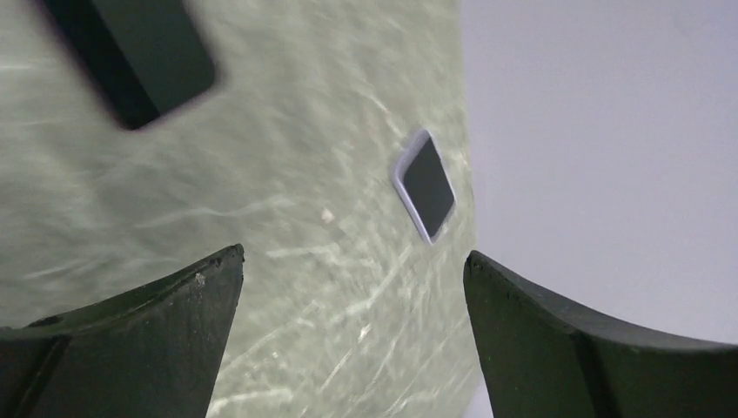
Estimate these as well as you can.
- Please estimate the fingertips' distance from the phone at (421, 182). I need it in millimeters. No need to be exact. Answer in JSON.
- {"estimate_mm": 308}
